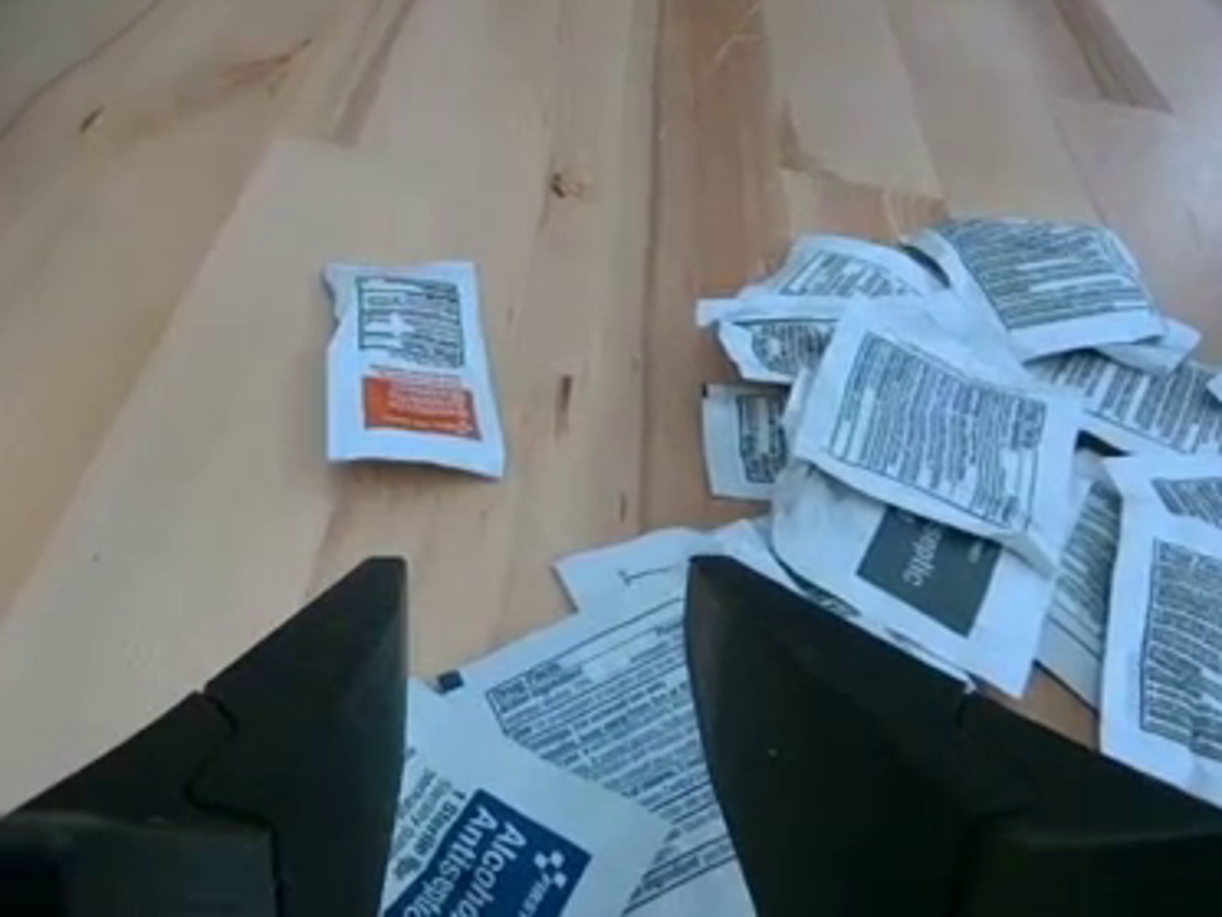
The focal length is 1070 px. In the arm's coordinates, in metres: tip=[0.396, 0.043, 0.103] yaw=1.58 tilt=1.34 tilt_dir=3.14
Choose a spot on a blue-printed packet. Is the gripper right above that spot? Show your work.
Blue-printed packet: pixel (500, 875)
Spot straight below the gripper: (516, 895)
Gap right in the image ≈ -0.001 m
Gap up in the image ≈ 0.003 m
Image right, in the arm's axes = (cos(yaw), sin(yaw)) = (cos(1.58), sin(1.58)) = (-0.009, 1.000)
Image up, in the arm's axes = (-sin(yaw), cos(yaw)) = (-1.000, -0.009)
Move = gap right × image right + gap up × image up = -0.001 × (-0.009, 1.000) + 0.003 × (-1.000, -0.009) = (-0.003, -0.001) m
Goal = tip + move = (0.396, 0.043) + (-0.003, -0.001) = (0.393, 0.042) m
Distance to move = √((-0.003)² + (-0.001)²) = 0.003 m
Lined up (within 0.02 m)? 0.003 < 0.02, so yes
